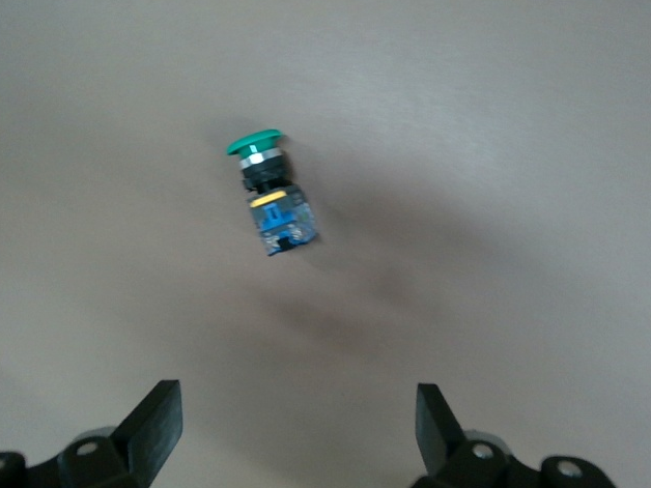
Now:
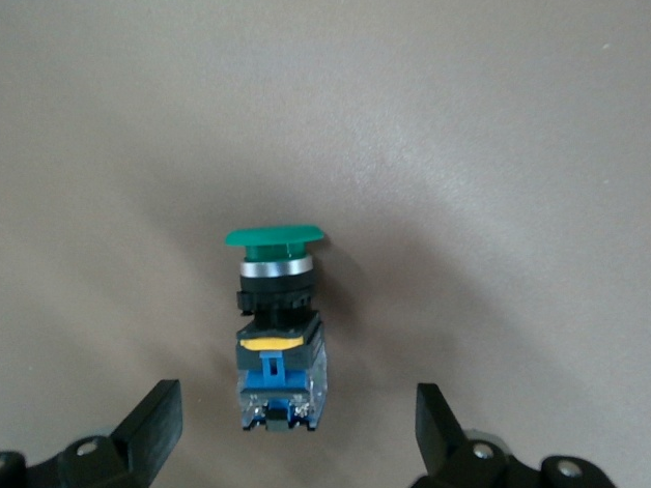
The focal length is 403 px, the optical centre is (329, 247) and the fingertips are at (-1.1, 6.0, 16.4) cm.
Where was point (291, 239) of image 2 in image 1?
[261, 137]
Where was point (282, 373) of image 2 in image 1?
[279, 216]
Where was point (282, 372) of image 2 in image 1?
[279, 215]
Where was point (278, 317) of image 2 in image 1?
[268, 186]
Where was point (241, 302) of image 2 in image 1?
[245, 185]
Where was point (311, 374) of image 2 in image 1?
[296, 212]
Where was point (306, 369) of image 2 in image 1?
[291, 209]
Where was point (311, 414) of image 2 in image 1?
[305, 237]
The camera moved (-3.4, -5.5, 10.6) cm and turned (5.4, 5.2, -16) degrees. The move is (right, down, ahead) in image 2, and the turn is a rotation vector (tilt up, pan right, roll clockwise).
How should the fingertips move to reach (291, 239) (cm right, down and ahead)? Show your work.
In image 1: (261, 137)
Lens distortion: small
Corrected for the turn = (261, 137) rotated by (-5.4, -5.2, 16) degrees = (253, 156)
Parallax in y = 156 - 239 = -83 px
Pixels from centre = 156 - 247 = -91 px
Depth = (focal length * move down - pixels from centre * move ahead) / parallax = (403 * (-5.5) - (-91) * 10.6) / (-83) = (-2216.5 - (-964.6)) / (-83) = -1251.9 / (-83) = 15.1 cm
Right of the camera = (x - centre x) * depth / focal length = (291 - 329) * 15.1 / 403 = -1.4 cm
Down from the camera = (y - centre y) * depth / focal length = (239 - 247) * 15.1 / 403 = -0.3 cm
From the fingertips = (right, down, depth) - fingertips = (-1.4, -0.3, 15.1) - (-1.1, 6.0, 16.4) = (-0.3, -6.3, -1.3) cm
Between the fingers? no
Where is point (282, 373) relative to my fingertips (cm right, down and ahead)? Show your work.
In image 1: (279, 216)
Lens distortion: small
Corrected for the turn = (279, 216) rotated by (-5.4, -5.2, 16) degrees = (247, 236)
Parallax in y = 236 - 373 = -137 px
Pixels from centre = 236 - 247 = -11 px
Depth = (focal length * move down - pixels from centre * move ahead) / parallax = (403 * (-5.5) - (-11) * 10.6) / (-137) = (-2216.5 - (-116.6)) / (-137) = -2099.9 / (-137) = 15.3 cm
Right of the camera = (x - centre x) * depth / focal length = (282 - 329) * 15.3 / 403 = -1.8 cm
Down from the camera = (y - centre y) * depth / focal length = (373 - 247) * 15.3 / 403 = 4.8 cm
From the fingertips = (right, down, depth) - fingertips = (-1.8, 4.8, 15.3) - (-1.1, 6.0, 16.4) = (-0.7, -1.2, -1.1) cm
Between the fingers? maybe
